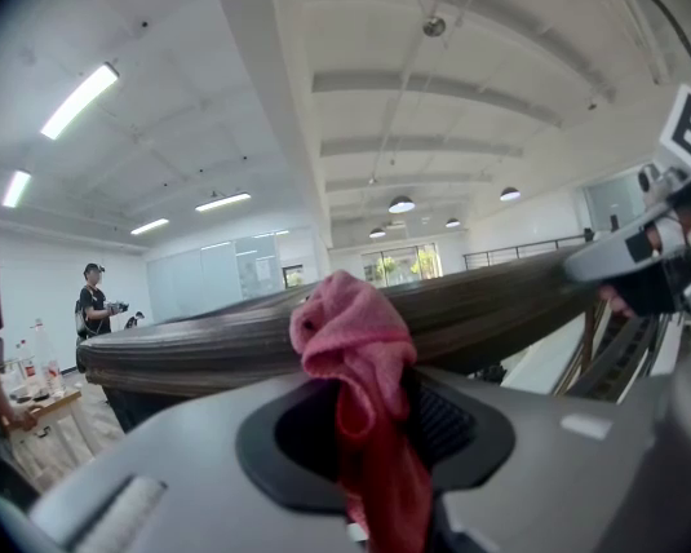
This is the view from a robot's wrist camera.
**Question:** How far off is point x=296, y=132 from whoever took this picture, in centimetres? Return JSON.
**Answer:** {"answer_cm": 121.9}

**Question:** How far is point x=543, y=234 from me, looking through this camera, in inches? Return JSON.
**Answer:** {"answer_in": 145.7}

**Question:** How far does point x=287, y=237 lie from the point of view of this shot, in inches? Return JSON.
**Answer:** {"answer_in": 201.8}

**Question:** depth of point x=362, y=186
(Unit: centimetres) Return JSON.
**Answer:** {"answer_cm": 493.3}

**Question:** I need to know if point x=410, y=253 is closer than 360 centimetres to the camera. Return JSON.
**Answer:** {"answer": false}

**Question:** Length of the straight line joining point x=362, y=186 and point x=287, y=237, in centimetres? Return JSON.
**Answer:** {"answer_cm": 246.1}

